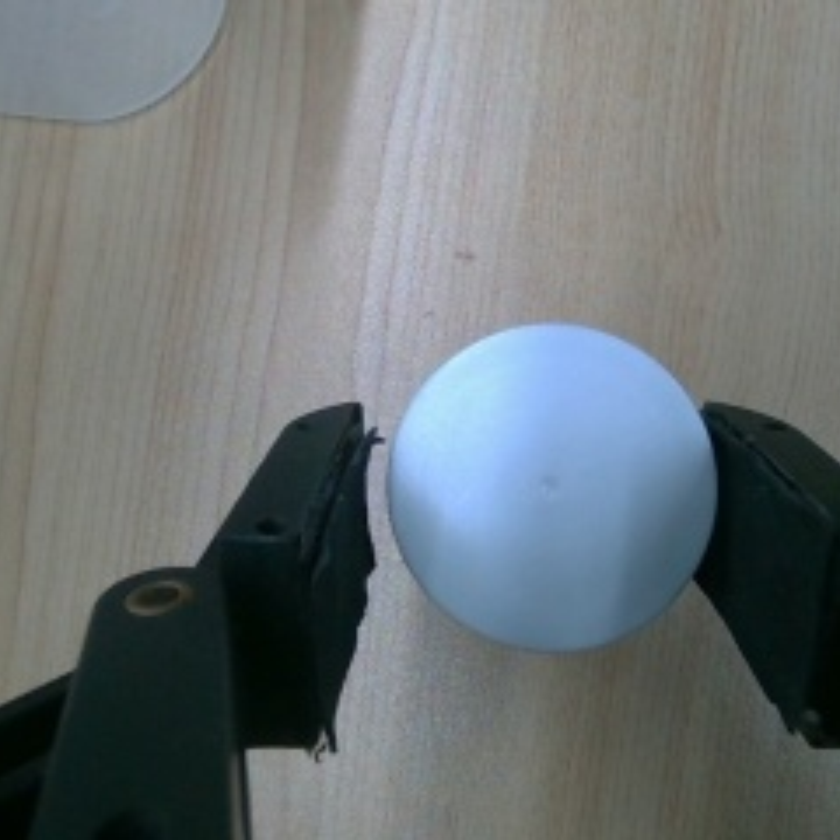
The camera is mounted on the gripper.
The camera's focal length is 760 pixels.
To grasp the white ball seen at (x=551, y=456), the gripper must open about 3.9 cm.
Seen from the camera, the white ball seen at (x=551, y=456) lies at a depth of 8.8 cm.
